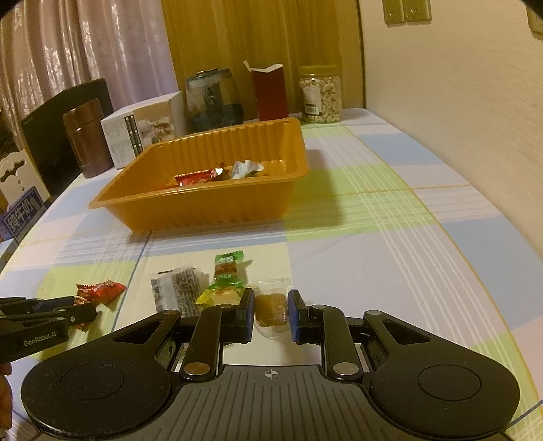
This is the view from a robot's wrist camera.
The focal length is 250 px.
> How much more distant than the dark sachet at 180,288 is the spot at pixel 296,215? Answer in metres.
0.090
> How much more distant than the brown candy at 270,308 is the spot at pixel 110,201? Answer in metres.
0.128
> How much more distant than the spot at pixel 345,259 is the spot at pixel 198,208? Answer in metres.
0.045
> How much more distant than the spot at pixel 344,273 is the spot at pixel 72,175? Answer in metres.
0.532
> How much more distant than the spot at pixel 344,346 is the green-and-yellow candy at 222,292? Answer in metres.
0.128
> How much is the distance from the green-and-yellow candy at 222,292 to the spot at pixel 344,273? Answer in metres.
0.104
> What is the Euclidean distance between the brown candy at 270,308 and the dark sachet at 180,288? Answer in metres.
0.104
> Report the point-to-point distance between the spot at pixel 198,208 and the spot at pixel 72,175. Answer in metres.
0.859
